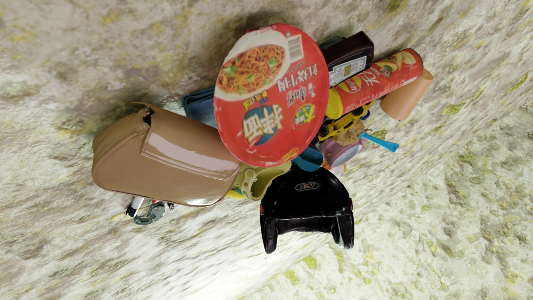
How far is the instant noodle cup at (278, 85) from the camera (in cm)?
53.3
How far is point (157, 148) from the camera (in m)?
0.50
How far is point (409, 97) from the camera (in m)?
0.88
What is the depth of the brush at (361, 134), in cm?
95.8
